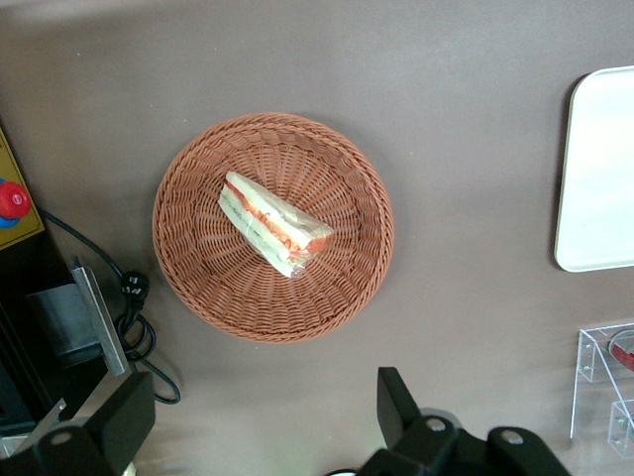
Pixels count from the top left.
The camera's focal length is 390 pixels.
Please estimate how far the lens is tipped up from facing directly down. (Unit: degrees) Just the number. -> 18
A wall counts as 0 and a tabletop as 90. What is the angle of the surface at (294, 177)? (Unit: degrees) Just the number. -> 88
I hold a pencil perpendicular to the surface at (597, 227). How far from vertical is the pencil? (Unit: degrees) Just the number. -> 1
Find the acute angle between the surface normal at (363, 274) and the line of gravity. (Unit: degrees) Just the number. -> 57
